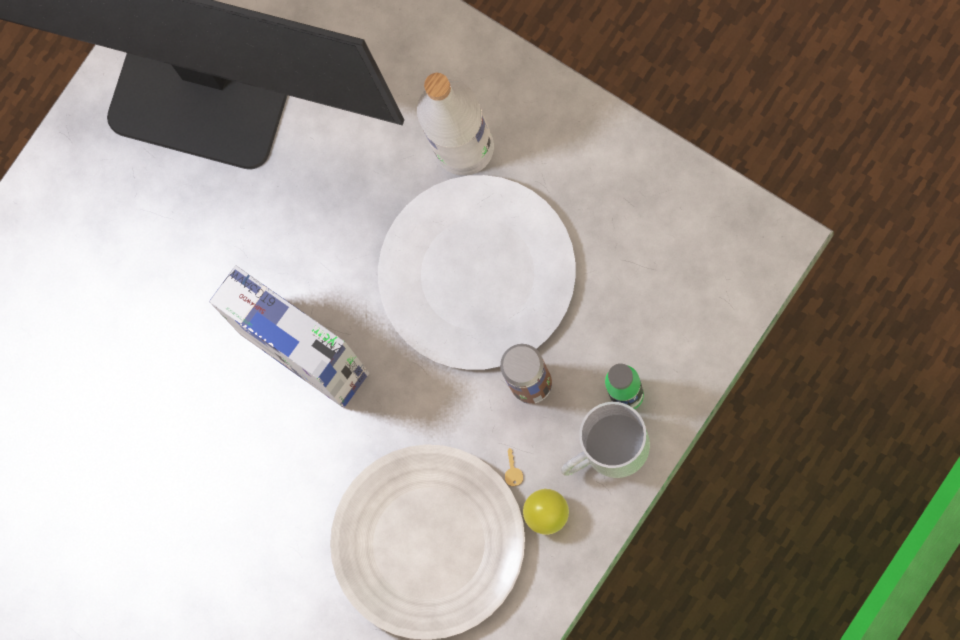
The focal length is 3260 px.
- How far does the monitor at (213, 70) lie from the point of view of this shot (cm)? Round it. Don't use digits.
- Four hundred five centimetres
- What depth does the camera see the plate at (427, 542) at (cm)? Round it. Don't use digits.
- Four hundred seven centimetres
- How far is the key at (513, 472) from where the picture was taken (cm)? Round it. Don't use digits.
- Four hundred seven centimetres
